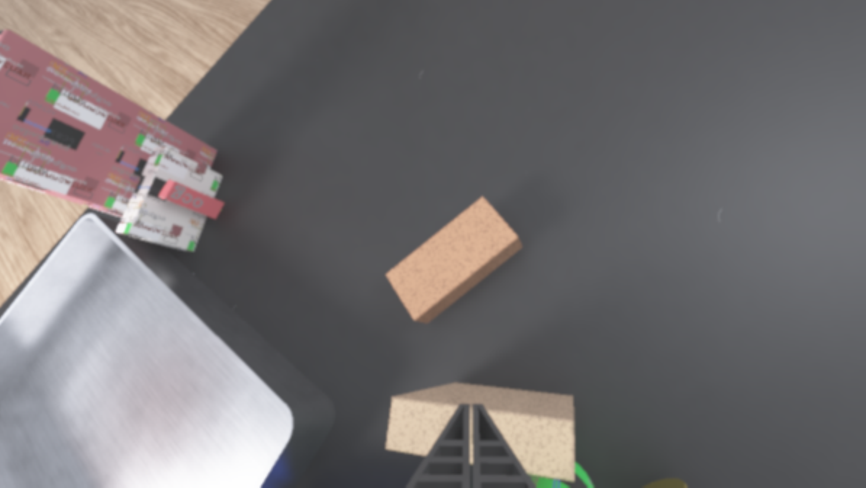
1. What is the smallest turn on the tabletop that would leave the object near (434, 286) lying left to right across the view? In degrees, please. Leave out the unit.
34
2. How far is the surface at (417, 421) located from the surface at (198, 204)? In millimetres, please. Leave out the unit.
326
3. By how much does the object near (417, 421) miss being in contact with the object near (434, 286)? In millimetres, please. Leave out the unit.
47
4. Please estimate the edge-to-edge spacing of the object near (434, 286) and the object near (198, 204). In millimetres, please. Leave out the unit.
224
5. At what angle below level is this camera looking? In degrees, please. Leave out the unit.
64
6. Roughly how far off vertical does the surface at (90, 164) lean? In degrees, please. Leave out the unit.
0
